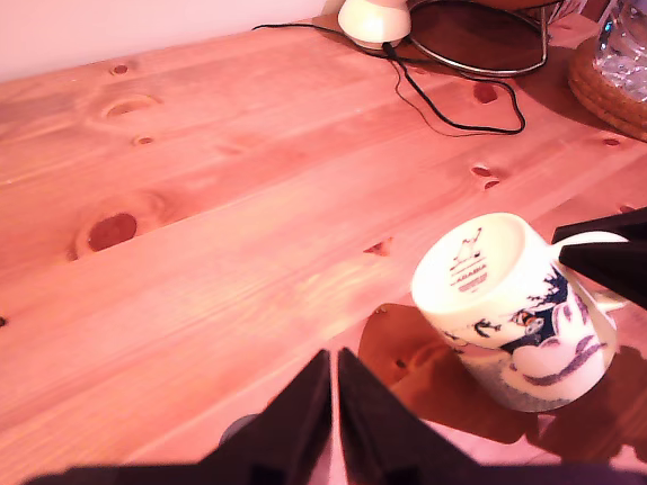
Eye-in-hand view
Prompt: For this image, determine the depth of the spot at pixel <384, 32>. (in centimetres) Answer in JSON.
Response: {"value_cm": 57.9}

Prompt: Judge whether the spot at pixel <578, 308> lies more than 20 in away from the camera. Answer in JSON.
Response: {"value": false}

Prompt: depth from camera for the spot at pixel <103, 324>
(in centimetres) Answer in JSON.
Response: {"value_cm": 31.2}

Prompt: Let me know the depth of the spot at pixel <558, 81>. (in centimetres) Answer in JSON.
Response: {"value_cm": 59.7}

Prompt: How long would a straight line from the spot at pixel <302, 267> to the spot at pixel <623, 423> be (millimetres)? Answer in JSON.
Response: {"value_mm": 226}

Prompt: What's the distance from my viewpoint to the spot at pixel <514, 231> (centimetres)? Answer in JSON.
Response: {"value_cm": 25.5}

